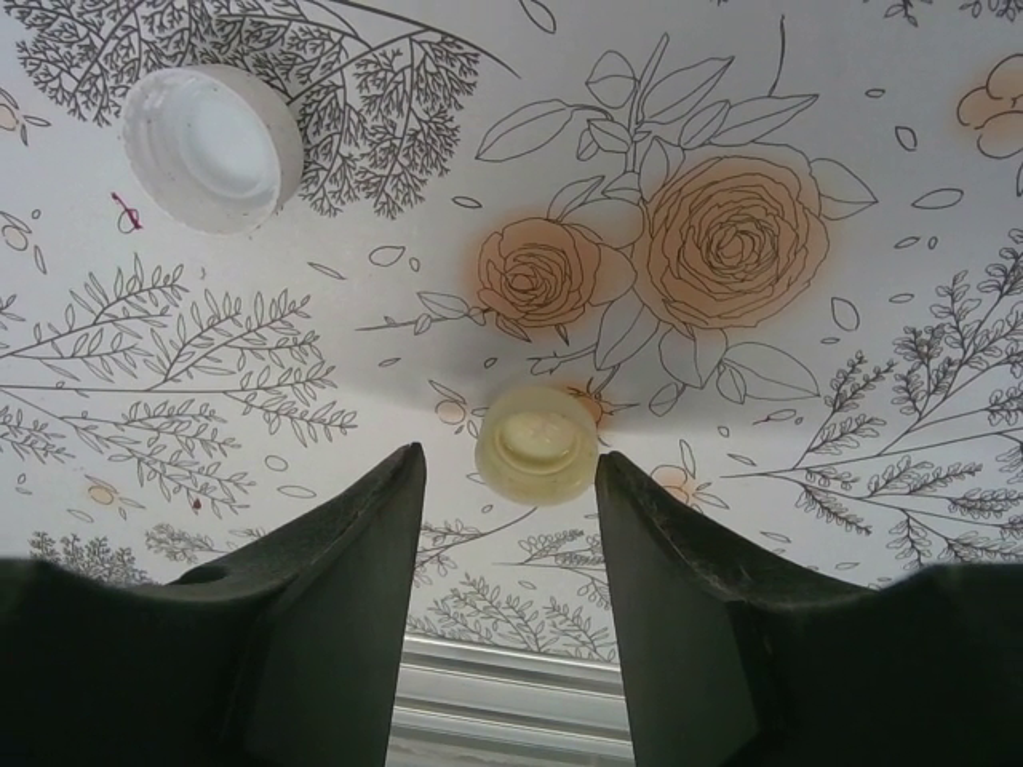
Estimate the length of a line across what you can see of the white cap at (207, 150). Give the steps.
True span ≈ 3.3 cm
Opposite edges: (131, 163), (300, 135)
Apparent span = sqrt((300 - 131)^2 + (163 - 135)^2) = 171 px
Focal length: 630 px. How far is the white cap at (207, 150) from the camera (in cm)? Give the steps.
Distance = focal length * true span / apparent span = 630 * 3.3 / 171 = 12.2 cm
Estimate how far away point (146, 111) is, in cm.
11.8
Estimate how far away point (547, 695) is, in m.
0.230
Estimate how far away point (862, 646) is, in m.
0.042
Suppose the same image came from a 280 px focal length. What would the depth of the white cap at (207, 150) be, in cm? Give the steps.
Distance = focal length * true span / apparent span = 280 * 3.3 / 171 = 5.4 cm
